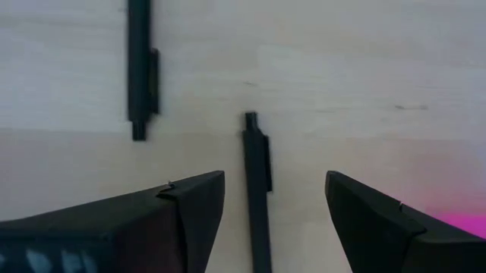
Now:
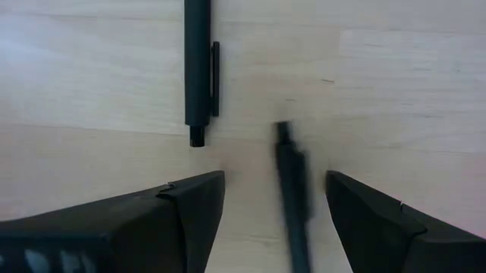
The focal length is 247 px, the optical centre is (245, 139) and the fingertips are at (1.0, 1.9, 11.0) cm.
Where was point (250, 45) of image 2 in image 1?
[183, 53]
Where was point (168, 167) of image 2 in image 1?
[107, 162]
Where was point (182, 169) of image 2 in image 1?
[123, 164]
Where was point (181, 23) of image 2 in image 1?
[122, 32]
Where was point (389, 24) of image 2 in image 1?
[292, 42]
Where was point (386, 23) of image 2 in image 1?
[289, 41]
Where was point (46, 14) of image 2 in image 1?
out of view
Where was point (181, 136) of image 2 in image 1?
[119, 134]
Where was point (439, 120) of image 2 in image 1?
[334, 115]
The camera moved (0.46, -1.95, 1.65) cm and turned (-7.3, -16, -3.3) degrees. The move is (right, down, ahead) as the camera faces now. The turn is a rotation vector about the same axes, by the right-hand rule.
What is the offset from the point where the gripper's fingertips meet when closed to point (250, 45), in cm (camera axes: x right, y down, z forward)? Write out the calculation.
Same point in image 1: (183, 53)
Lens distortion: small
Without the rotation = (183, 53) rotated by (7.3, 16, 3.3) degrees = (258, 17)
Parallax in y = 17 - 45 = -28 px
Pixels from centre = 17 - 139 = -122 px
Depth = (focal length * move down - pixels from centre * move ahead) / parallax = (247 * (-1.95) - (-122) * 1.65) / (-28) = (-481.65 - (-201.3)) / (-28) = -280.35 / (-28) = 10.0 cm
Right of the camera = (x - centre x) * depth / focal length = (250 - 245) * 10.0 / 247 = 0.2 cm
Down from the camera = (y - centre y) * depth / focal length = (45 - 139) * 10.0 / 247 = -3.8 cm
Offset = (right, down, depth) - fingertips = (0.2, -3.8, 10.0) - (1.0, 1.9, 11.0) = (-0.8, -5.7, -1.0) cm
Between the fingers? no
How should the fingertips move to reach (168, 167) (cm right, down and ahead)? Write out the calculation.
Same point in image 1: (107, 162)
Lens distortion: small
Without the rotation = (107, 162) rotated by (7.3, 16, 3.3) degrees = (187, 124)
Parallax in y = 124 - 167 = -43 px
Pixels from centre = 124 - 139 = -15 px
Depth = (focal length * move down - pixels from centre * move ahead) / parallax = (247 * (-1.95) - (-15) * 1.65) / (-43) = (-481.65 - (-24.75)) / (-43) = -456.9 / (-43) = 10.6 cm
Right of the camera = (x - centre x) * depth / focal length = (168 - 245) * 10.6 / 247 = -3.3 cm
Down from the camera = (y - centre y) * depth / focal length = (167 - 139) * 10.6 / 247 = 1.2 cm
Offset = (right, down, depth) - fingertips = (-3.3, 1.2, 10.6) - (1.0, 1.9, 11.0) = (-4.3, -0.7, -0.4) cm
Between the fingers? maybe
